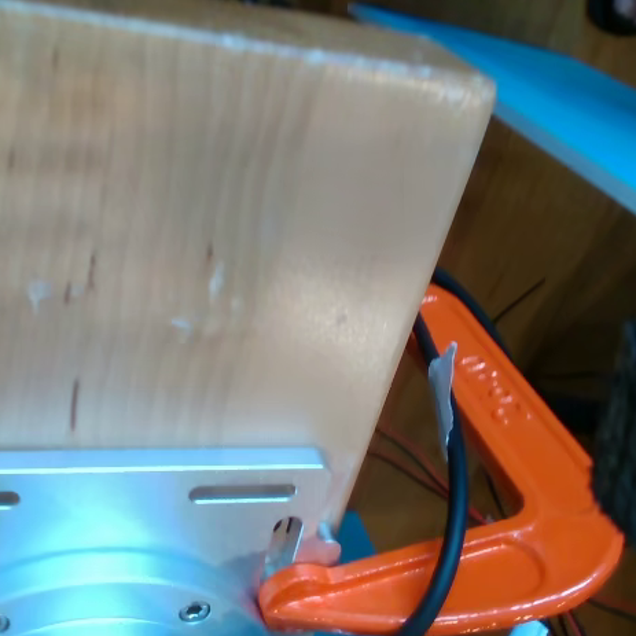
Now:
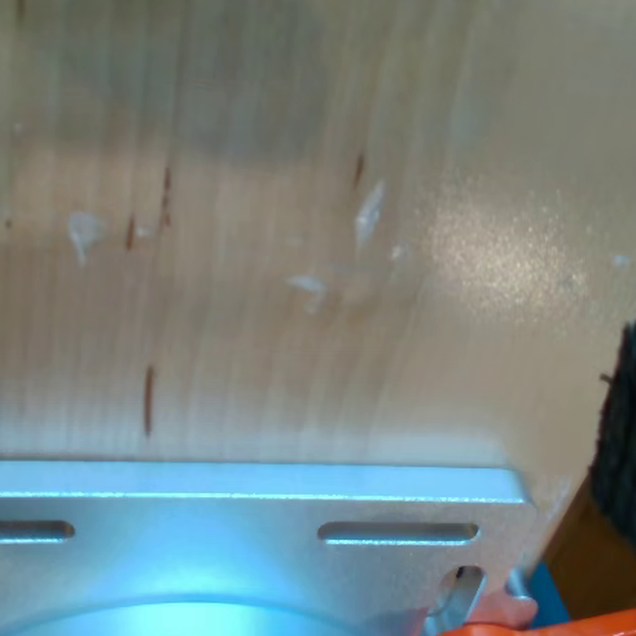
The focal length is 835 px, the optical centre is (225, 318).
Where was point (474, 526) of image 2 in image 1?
[293, 487]
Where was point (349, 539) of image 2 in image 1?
[210, 499]
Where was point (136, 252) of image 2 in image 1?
[71, 305]
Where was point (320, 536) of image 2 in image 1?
[190, 498]
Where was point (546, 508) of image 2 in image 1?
[341, 475]
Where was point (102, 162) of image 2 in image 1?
[53, 249]
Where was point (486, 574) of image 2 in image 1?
[303, 524]
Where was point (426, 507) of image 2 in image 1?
[260, 473]
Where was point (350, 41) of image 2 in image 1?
[203, 182]
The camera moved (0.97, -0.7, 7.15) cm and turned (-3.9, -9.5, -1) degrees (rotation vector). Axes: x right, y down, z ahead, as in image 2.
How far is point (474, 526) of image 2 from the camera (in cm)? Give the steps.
Match in image 1: (293, 487)
Lens distortion: small
Without the rotation = (293, 487) rotated by (3.9, 9.5, 1) degrees = (431, 435)
Parallax in y = 435 - 526 = -91 px
Pixels from centre = 435 - 318 = 117 px
Depth = (focal length * move down - pixels from centre * move ahead) / parallax = (835 * (-0.7) - 117 * 7.15) / (-91) = (-584.5 - 836.55) / (-91) = -1421.05 / (-91) = 15.6 cm
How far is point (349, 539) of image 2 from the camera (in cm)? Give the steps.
Match in image 1: (210, 499)
Lens distortion: small
Without the rotation = (210, 499) rotated by (3.9, 9.5, 1) degrees = (346, 443)
Parallax in y = 443 - 539 = -96 px
Pixels from centre = 443 - 318 = 125 px
Depth = (focal length * move down - pixels from centre * move ahead) / parallax = (835 * (-0.7) - 125 * 7.15) / (-96) = (-584.5 - 893.75) / (-96) = -1478.25 / (-96) = 15.4 cm
